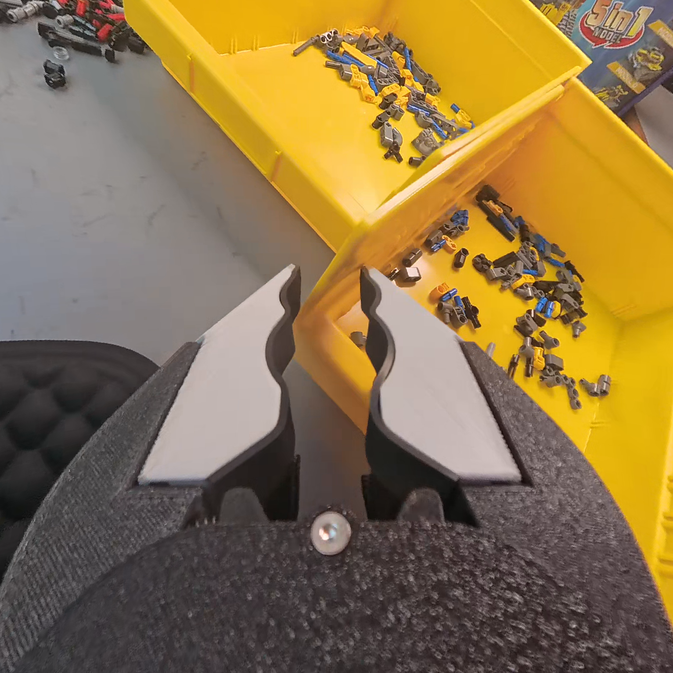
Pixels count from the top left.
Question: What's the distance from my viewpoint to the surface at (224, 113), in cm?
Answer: 19.3 cm.

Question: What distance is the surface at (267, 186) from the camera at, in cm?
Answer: 23.3 cm.

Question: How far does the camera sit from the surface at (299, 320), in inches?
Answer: 6.1 in.

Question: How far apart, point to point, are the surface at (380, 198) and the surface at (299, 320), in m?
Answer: 0.158 m.

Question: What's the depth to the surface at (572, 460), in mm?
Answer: 69 mm.

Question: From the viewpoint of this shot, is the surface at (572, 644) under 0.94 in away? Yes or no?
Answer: No.

